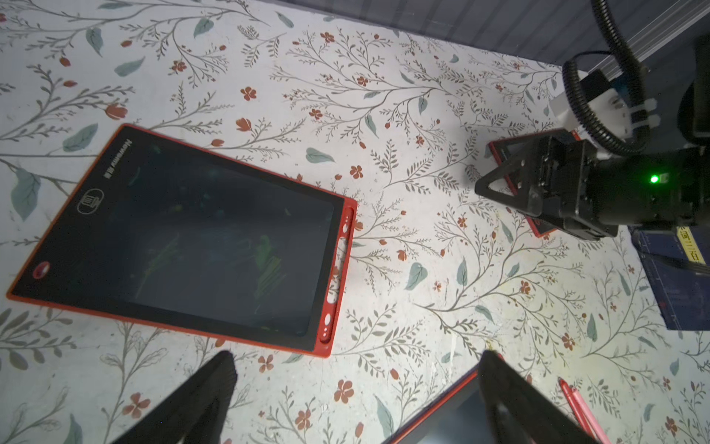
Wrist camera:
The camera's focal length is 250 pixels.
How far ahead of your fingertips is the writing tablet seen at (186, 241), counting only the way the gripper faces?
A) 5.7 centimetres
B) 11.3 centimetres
B) 11.3 centimetres

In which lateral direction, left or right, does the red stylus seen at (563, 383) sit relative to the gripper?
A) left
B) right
B) right

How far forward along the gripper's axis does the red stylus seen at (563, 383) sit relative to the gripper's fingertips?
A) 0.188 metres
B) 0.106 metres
B) 0.106 metres

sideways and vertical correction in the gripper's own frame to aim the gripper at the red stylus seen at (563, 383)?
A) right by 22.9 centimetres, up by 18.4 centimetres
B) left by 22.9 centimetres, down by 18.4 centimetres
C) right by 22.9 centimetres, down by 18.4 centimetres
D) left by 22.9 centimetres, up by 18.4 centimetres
C) right by 22.9 centimetres, down by 18.4 centimetres

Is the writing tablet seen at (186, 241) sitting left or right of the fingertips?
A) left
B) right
A) left

